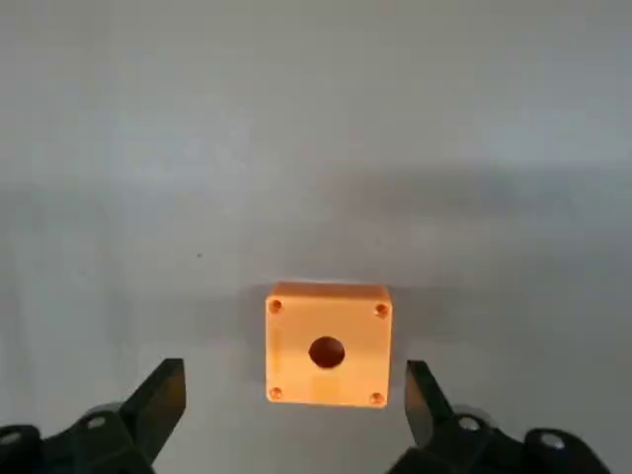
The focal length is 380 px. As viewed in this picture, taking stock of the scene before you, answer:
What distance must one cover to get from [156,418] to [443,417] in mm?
85

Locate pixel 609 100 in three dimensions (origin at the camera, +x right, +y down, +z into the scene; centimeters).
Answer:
(18.1, -8.8, 23.6)

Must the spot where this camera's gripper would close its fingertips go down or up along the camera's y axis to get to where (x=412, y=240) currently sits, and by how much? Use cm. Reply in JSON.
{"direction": "up", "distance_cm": 5.2}

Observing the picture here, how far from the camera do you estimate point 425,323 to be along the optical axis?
264 mm

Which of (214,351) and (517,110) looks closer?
(517,110)

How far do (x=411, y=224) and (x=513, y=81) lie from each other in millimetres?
108

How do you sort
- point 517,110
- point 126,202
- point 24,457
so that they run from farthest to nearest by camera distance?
point 126,202 → point 517,110 → point 24,457

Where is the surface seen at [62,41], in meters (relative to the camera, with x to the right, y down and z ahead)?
(-0.165, -0.130, 0.247)

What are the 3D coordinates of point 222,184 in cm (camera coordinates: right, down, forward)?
(-6.3, -3.9, 25.6)

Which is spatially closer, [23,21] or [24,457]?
[24,457]

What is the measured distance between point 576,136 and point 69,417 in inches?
16.09

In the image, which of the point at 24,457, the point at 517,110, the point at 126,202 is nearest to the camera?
the point at 24,457

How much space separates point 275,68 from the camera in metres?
0.243

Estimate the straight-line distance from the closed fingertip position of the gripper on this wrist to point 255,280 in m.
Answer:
0.117

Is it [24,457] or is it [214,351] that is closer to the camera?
[24,457]

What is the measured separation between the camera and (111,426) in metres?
0.096

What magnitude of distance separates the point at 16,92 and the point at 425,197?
280mm

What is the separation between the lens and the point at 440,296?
0.260m

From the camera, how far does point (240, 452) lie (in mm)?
287

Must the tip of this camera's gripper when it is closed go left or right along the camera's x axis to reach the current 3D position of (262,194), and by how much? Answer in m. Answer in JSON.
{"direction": "left", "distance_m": 0.029}

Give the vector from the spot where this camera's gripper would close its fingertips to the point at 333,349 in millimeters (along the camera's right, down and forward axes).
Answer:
(18, 18, 91)

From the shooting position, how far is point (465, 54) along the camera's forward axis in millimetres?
236

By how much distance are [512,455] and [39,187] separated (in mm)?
308

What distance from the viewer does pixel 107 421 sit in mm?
98

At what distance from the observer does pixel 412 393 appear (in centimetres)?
12.8

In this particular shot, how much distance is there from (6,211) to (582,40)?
1.293 feet

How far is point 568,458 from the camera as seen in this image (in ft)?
0.276
